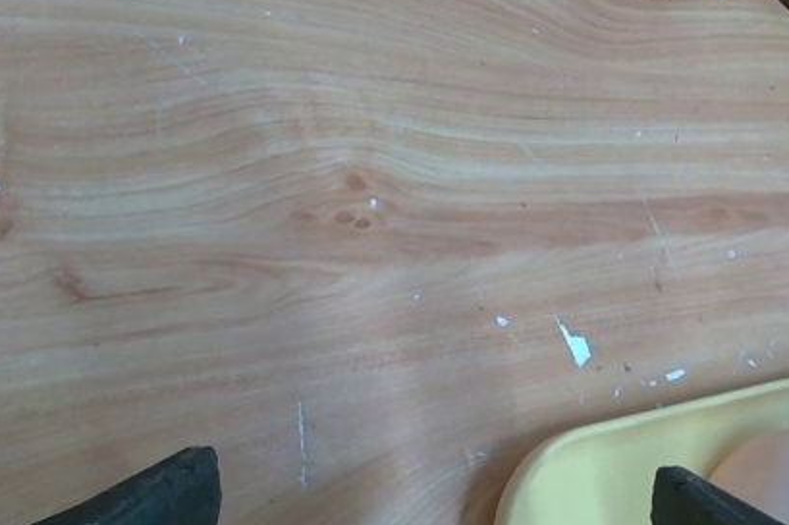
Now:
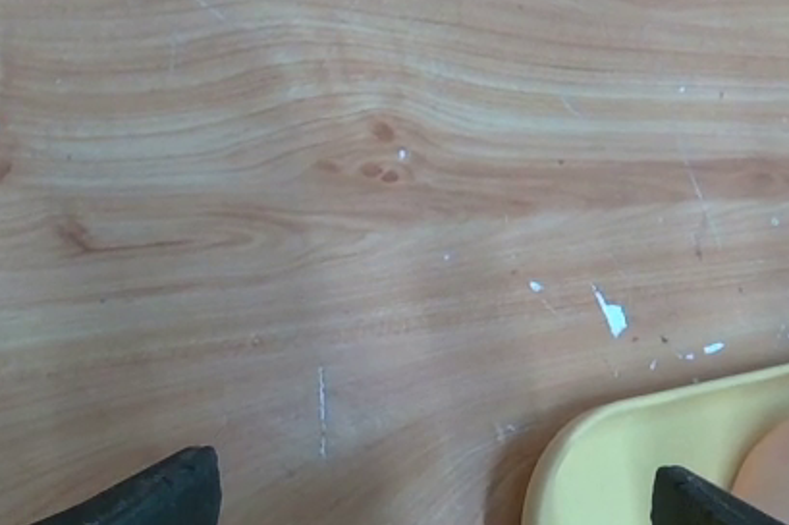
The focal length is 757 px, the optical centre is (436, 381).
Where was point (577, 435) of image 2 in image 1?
[544, 459]
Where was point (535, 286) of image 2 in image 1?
[502, 321]
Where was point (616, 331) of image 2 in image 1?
[580, 361]
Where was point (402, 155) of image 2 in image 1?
[373, 203]
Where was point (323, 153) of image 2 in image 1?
[299, 203]
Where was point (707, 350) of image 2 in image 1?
[669, 376]
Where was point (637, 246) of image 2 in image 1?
[599, 280]
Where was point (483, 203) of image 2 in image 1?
[450, 245]
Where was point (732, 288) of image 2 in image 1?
[691, 318]
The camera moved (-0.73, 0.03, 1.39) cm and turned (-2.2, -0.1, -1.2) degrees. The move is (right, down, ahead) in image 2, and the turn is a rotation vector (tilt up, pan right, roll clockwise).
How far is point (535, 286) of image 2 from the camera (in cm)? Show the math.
In image 1: (502, 321)
Lens distortion: small
With the camera's turn undone = (502, 321) rotated by (2.2, 0.1, 1.2) degrees = (505, 293)
Disparity in x = 505 − 535 = -30 px
Pixels from centre = 505 − 436 = 69 px
Depth = (focal length × move right − pixels from centre × move ahead) / disparity = (757 × (-0.73) − 69 × 1.39) / (-30) = (-552.61 − 95.91) / (-30) = -648.52 / (-30) = 21.6 cm
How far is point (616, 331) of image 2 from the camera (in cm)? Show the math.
In image 1: (580, 361)
Lens distortion: small
With the camera's turn undone = (580, 361) rotated by (2.2, 0.1, 1.2) degrees = (582, 335)
Disparity in x = 582 − 616 = -34 px
Pixels from centre = 582 − 436 = 146 px
Depth = (focal length × move right − pixels from centre × move ahead) / disparity = (757 × (-0.73) − 146 × 1.39) / (-34) = (-552.61 − 202.94) / (-34) = -755.55 / (-34) = 22.2 cm
